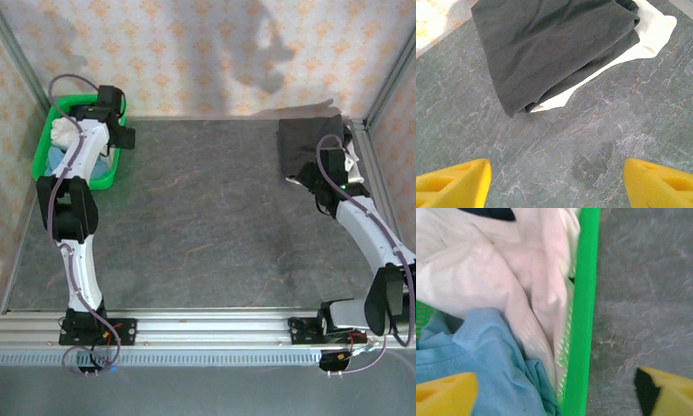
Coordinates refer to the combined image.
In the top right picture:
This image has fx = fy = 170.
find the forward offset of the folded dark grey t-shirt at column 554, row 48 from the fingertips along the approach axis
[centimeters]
About 18 cm along the axis.
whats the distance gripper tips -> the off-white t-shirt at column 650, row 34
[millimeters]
The off-white t-shirt at column 650, row 34 is 232 mm away.
